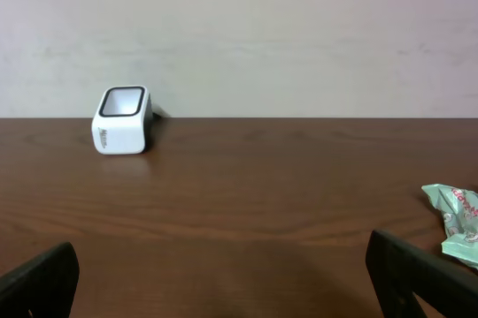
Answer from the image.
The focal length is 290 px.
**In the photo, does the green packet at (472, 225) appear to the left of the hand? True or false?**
False.

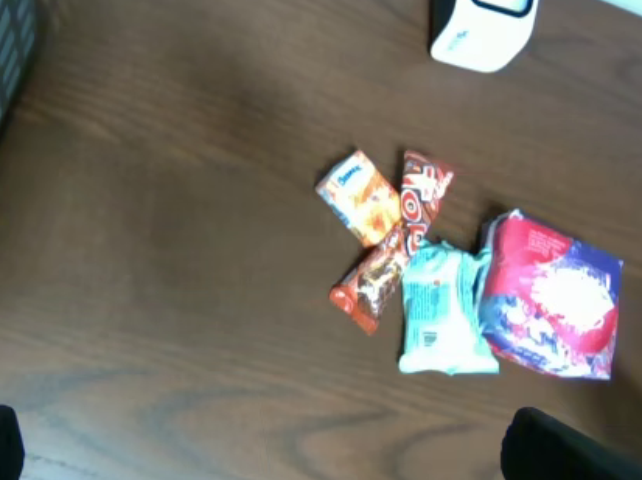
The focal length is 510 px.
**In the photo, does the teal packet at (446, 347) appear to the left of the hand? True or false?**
False.

